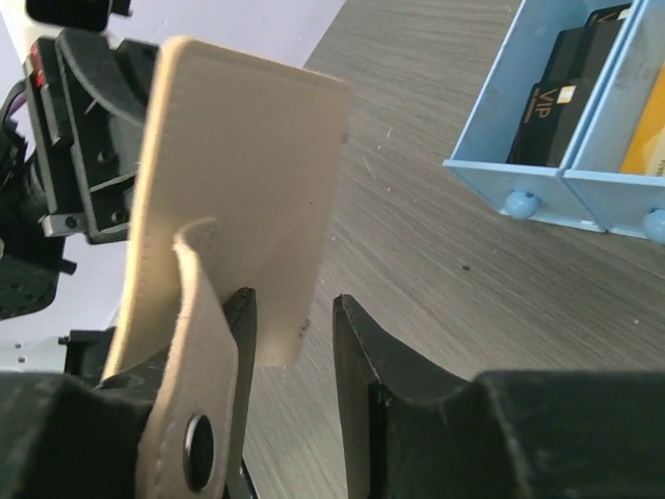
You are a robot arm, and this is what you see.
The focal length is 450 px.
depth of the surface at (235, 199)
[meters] 0.127
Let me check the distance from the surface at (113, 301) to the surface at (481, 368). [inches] 26.0
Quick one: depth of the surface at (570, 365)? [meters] 0.270
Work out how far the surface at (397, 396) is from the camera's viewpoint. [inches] 2.7
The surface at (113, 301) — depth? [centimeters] 75.6
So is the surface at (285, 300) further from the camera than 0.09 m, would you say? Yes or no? yes
